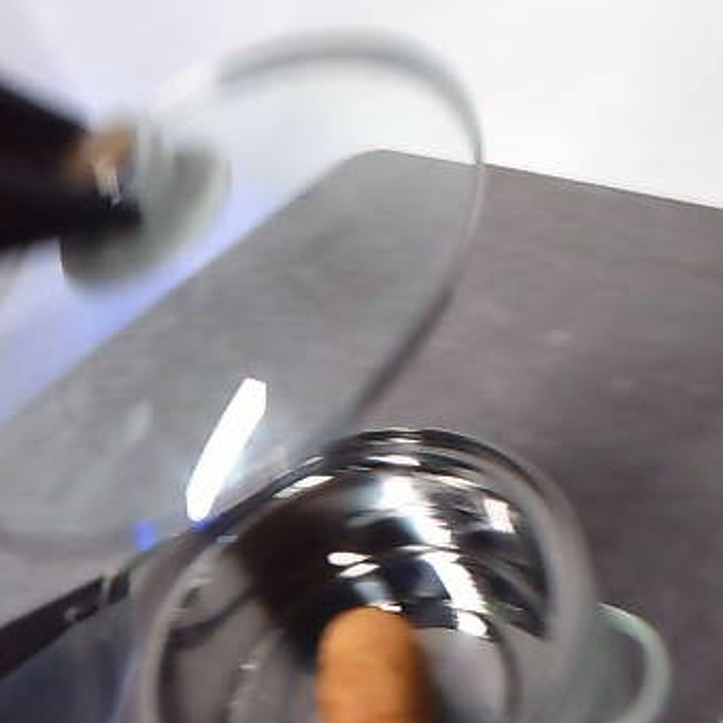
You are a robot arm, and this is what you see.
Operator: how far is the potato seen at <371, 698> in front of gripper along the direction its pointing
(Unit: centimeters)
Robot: 26.3 centimeters
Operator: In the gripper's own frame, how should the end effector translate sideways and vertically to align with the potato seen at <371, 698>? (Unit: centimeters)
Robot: left by 5.0 centimeters, down by 22.2 centimeters
